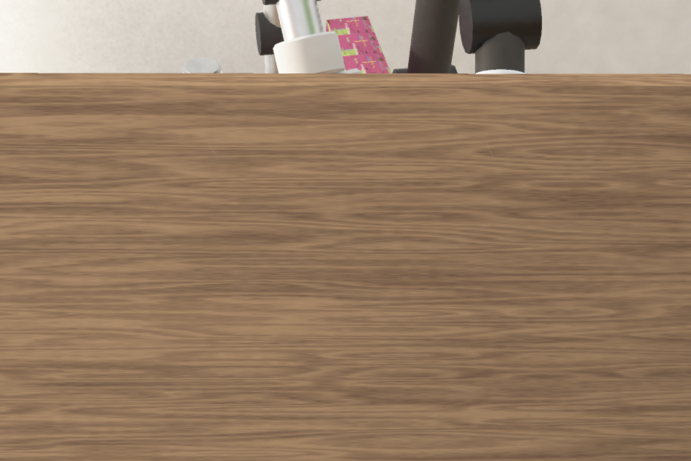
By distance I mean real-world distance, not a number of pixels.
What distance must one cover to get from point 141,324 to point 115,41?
109.8 cm

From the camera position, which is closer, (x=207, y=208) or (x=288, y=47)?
(x=207, y=208)

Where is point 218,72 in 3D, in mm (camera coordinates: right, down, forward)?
(-175, -218, 2290)

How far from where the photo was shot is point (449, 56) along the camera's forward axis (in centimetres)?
222.2

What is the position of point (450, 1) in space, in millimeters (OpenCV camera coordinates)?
(134, -293, 2129)

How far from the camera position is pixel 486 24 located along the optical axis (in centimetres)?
193.2

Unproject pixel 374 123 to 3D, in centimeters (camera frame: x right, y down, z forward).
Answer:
(2.7, -9.9, 154.1)

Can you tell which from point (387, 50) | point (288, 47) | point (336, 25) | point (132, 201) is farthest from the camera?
point (387, 50)

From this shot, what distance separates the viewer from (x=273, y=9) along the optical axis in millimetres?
2230

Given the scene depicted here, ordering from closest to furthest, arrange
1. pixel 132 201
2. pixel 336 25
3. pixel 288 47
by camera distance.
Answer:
1. pixel 132 201
2. pixel 288 47
3. pixel 336 25

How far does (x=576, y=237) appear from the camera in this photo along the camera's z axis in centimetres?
163.2

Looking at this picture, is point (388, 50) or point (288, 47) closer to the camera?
point (288, 47)

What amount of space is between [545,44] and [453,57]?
151 mm

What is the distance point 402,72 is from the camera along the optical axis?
2284 mm

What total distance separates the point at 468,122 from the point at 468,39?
0.438 metres

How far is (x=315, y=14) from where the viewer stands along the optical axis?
5.971ft

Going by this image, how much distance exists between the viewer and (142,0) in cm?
265.2

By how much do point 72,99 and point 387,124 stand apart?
29.0cm

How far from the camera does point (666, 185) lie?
1.594 m

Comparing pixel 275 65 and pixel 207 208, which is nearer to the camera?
pixel 207 208

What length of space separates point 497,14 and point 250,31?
831 millimetres

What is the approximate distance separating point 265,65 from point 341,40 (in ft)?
0.444

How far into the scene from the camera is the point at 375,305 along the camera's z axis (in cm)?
168.2
